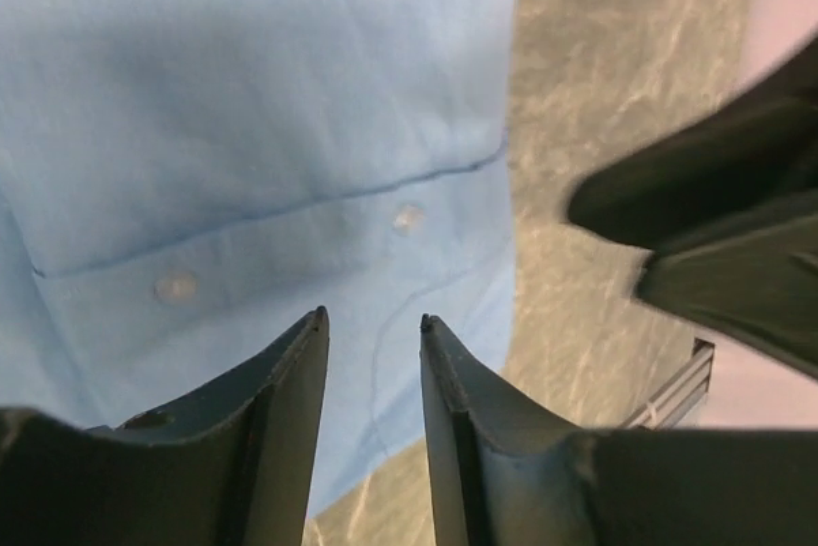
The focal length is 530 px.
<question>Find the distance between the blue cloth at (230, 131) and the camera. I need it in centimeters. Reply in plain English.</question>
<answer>Looks like 17.7 centimetres.</answer>
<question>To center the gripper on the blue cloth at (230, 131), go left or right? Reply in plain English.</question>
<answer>From what I can see, left.</answer>
